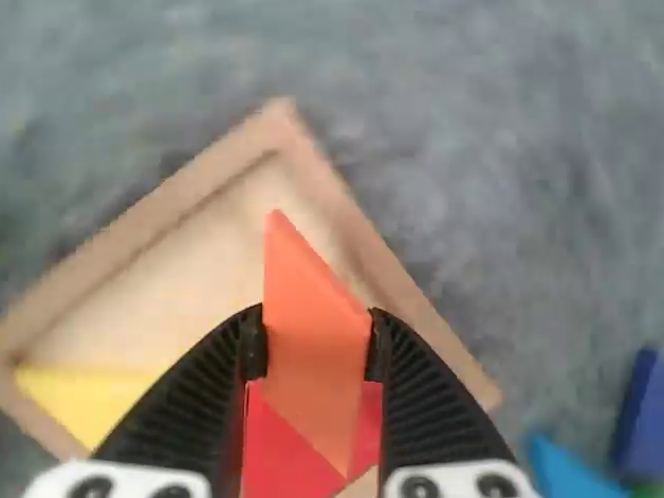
[request] How far into the scene is the square wooden tray at (194, 176), counting from the camera? No need to be exact.
[reply] 14 cm
[request] How far into the scene is the spot at pixel (350, 116), counting from the camera? No need to be exact.
[reply] 14 cm
[request] How far into the scene is the spot at pixel (164, 251), counting from the camera? No need to be exact.
[reply] 14 cm
